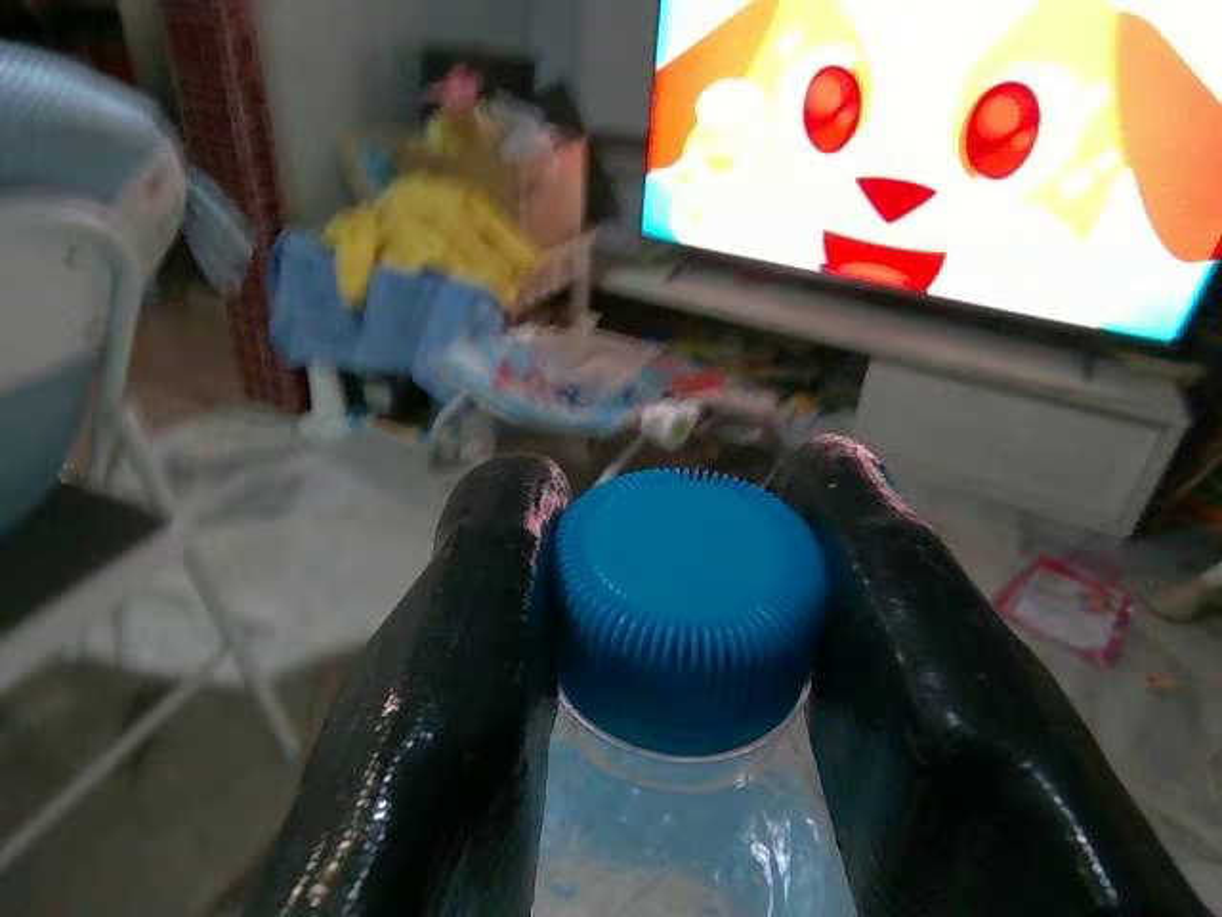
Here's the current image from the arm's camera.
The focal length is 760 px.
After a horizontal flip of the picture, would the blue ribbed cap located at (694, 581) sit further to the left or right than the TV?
Right.
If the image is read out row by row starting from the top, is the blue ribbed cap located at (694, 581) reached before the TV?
No.
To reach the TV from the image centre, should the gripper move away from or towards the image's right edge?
Towards.
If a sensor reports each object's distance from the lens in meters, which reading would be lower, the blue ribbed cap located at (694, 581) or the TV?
The blue ribbed cap.
